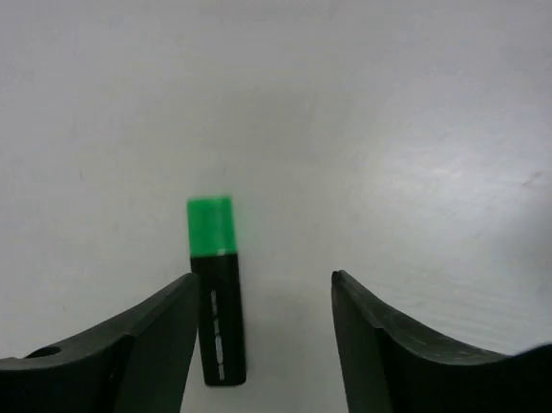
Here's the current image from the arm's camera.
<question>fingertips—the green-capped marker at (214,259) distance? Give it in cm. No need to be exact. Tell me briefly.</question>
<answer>Looks like 7 centimeters.</answer>
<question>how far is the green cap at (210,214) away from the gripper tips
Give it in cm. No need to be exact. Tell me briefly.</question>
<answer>8 centimeters.</answer>
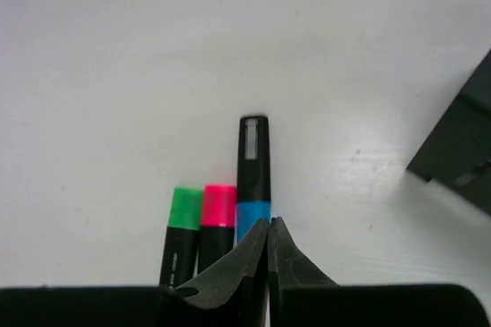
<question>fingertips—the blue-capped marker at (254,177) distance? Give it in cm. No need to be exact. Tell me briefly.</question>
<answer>Looks like 13 centimeters.</answer>
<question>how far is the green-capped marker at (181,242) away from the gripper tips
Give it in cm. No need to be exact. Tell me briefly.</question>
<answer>15 centimeters.</answer>
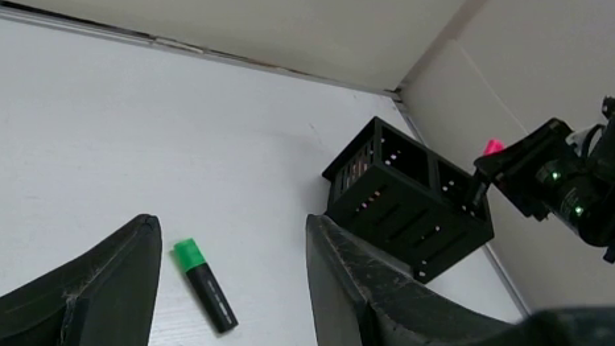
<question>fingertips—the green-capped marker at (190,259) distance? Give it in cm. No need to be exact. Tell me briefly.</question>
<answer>Looks like 40 centimeters.</answer>
